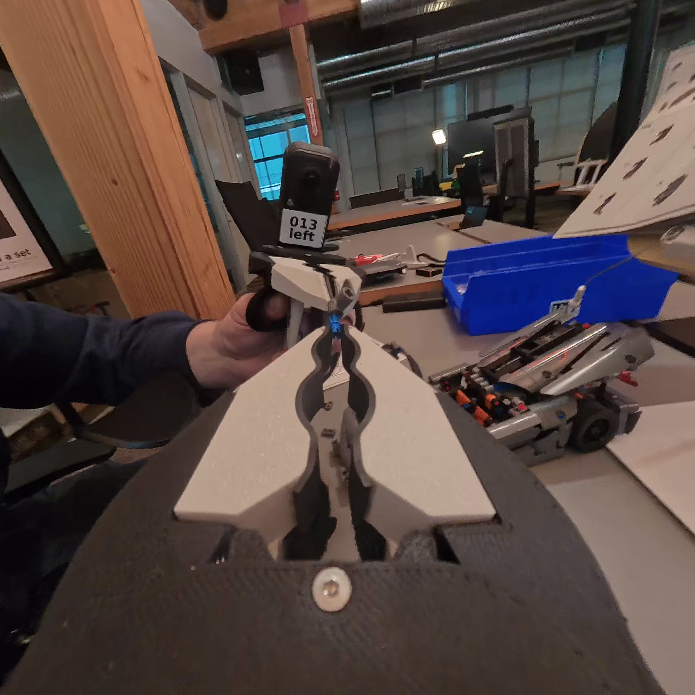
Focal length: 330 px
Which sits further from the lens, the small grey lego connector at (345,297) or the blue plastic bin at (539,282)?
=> The blue plastic bin
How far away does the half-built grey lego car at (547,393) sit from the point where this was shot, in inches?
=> 11.2in
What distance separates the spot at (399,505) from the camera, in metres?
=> 0.065m
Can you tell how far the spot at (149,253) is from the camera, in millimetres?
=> 637mm
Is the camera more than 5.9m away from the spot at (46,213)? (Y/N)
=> N
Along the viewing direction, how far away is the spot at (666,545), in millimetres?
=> 225mm
